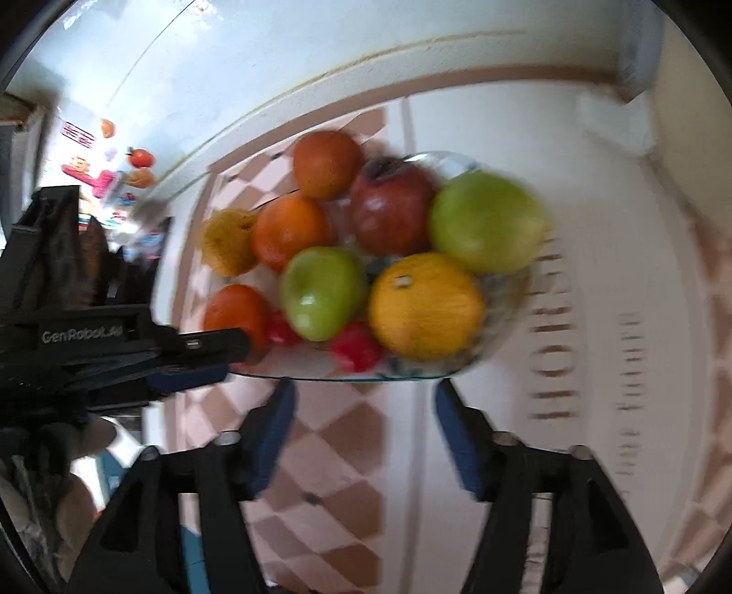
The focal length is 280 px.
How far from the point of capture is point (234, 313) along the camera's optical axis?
0.19 meters

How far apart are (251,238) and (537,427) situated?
0.24 metres

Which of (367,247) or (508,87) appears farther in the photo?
(508,87)

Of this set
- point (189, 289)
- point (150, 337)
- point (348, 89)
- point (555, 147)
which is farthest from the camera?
point (189, 289)

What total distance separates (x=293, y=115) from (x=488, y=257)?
331 mm

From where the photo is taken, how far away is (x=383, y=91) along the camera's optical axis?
0.26 m

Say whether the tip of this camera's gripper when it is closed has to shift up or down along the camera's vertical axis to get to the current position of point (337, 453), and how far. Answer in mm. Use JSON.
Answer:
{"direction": "down", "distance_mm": 71}

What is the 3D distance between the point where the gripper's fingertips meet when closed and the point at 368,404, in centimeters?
6.7

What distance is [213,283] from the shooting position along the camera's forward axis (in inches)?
11.61

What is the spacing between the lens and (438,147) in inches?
8.32

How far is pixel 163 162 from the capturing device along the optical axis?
0.35m

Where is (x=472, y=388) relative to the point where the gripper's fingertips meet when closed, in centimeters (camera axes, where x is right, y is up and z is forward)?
(6.7, -1.3, 3.4)

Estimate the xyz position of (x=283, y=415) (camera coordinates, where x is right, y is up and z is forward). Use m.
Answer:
(-0.030, -0.039, 0.096)

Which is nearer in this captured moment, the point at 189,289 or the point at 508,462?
the point at 508,462

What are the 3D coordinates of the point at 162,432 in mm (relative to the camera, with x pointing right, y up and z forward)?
(-286, -173, 297)

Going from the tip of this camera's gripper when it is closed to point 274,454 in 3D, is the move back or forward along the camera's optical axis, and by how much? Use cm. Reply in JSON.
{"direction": "back", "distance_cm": 4.7}

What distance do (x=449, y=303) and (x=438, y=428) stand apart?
90 millimetres

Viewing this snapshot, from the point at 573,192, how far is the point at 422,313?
16.2 centimetres

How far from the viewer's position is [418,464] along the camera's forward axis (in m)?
0.17

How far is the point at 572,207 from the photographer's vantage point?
0.15m

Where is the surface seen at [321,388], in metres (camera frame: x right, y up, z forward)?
(-0.032, -0.060, 0.207)

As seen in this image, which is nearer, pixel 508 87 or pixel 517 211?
pixel 517 211

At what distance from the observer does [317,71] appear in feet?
0.80

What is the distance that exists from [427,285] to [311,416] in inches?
5.59

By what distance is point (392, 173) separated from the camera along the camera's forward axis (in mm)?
140

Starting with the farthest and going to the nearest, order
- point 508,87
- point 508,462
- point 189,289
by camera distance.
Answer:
point 189,289, point 508,87, point 508,462

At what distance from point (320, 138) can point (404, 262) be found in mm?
107
